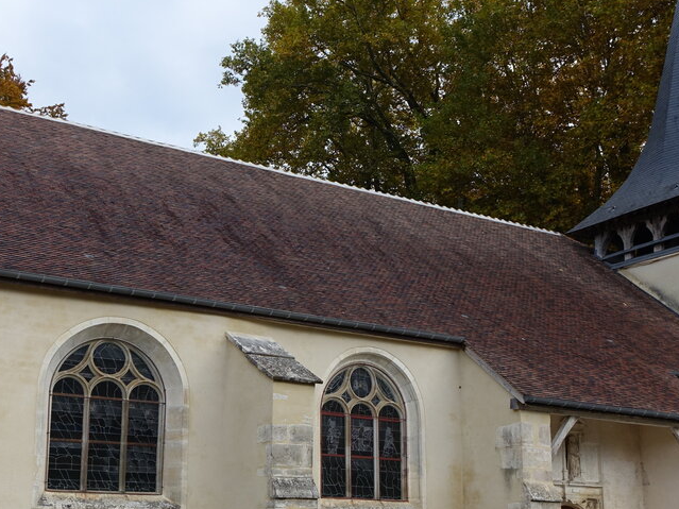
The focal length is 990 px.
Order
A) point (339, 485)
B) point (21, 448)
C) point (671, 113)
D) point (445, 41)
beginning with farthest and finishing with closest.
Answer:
1. point (445, 41)
2. point (671, 113)
3. point (339, 485)
4. point (21, 448)

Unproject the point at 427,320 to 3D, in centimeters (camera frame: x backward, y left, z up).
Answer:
(-1680, -149, -112)

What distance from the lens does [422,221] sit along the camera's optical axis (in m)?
21.7

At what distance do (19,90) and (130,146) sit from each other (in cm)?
1196

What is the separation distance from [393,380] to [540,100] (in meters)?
15.7

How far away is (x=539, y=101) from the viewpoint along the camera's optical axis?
29.6m

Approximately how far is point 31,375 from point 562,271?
43.5ft

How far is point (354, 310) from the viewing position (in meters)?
15.9

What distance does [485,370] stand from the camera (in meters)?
16.2

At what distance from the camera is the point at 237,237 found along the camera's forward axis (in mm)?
16791

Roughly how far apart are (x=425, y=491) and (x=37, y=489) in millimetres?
6354

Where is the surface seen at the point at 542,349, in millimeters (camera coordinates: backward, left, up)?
(-17521, -3574, -1677)

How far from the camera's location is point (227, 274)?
1526 centimetres

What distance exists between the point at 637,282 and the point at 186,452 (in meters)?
13.9

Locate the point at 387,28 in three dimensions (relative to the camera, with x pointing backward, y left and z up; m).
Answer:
(-30.46, -1.42, 6.79)

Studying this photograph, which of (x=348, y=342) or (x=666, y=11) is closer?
(x=348, y=342)

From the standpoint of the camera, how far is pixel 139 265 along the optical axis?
1428 cm

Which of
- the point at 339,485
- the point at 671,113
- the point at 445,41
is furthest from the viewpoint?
the point at 445,41

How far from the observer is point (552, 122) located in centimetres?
2902

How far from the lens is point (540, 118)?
2919 cm

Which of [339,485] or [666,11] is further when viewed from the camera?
[666,11]

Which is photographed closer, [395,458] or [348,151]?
[395,458]

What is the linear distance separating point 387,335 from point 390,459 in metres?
2.02
